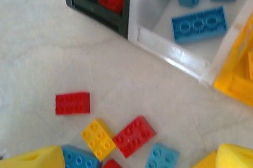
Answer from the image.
Q1. Suppose you drive the end effector forward by 300 mm. Would you still come up short of the flat red brick at 71,104?
A1. No

Q2. Check whether the white bin at 161,44 sits less than 400 mm away from the jaw tips.
A2. Yes

Q3. lateral offset of the flat red brick at 71,104 from the gripper fingers? Reply in plain English.
A3. For the flat red brick at 71,104: 95 mm to the left.

